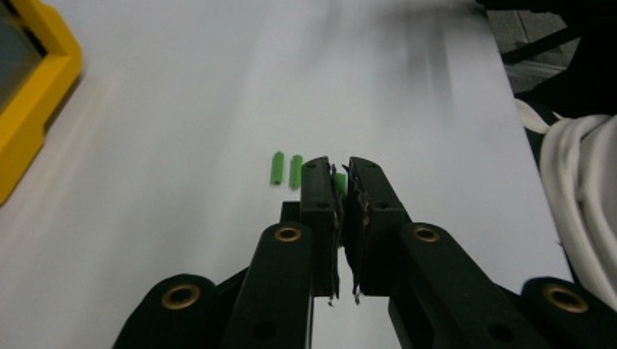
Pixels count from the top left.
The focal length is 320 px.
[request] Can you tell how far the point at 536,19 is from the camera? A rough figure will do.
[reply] 148 centimeters
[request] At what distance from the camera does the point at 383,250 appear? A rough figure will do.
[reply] 8 centimeters
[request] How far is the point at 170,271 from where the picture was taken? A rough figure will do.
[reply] 18 centimeters
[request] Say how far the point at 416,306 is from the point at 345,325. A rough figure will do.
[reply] 12 centimeters
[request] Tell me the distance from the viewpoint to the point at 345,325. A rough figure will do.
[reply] 18 centimeters
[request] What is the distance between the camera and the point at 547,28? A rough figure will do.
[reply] 145 centimeters
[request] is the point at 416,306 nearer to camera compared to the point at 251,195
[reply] yes
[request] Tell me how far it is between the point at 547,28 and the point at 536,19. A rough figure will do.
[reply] 7 centimeters
